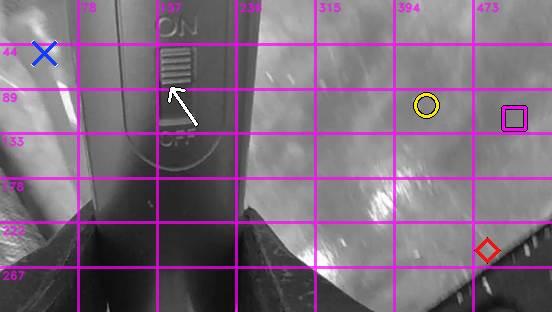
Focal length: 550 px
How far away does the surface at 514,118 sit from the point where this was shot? Its depth is about 269 mm.
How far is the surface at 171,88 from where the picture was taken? It's roughly 90 mm from the lens.
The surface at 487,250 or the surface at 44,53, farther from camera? The surface at 487,250 is deeper.
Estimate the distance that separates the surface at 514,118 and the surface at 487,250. About 65 mm apart.
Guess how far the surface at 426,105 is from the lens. 271 mm.
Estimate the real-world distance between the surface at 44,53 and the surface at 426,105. Looks like 178 mm.
